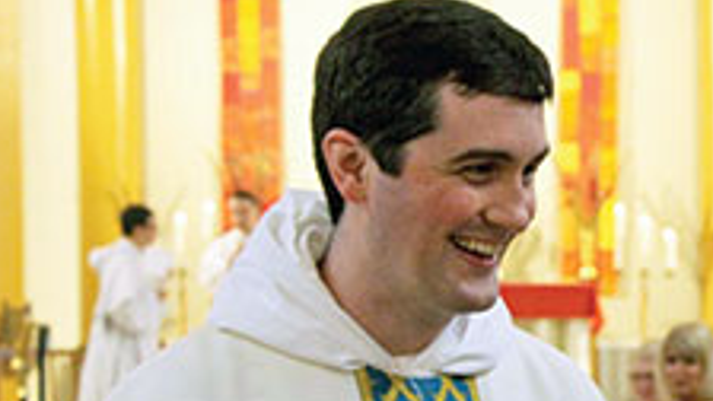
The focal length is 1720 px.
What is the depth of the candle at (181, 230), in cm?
1381.2
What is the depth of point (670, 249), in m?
14.102
